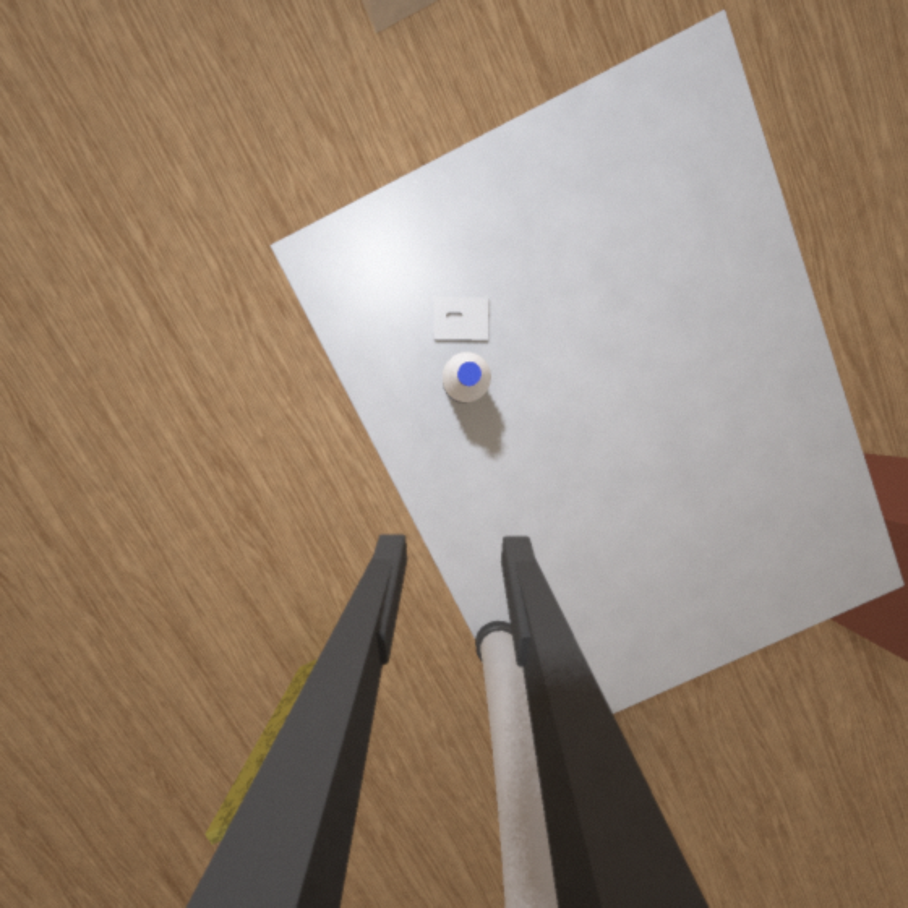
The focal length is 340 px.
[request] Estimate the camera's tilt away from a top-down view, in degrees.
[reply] 8°.
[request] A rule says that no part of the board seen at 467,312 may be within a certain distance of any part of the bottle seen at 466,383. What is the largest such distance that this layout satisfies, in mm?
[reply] 40 millimetres.
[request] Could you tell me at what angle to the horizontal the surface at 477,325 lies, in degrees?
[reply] 0°.
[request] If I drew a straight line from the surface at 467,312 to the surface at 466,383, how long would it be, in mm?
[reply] 221 millimetres.
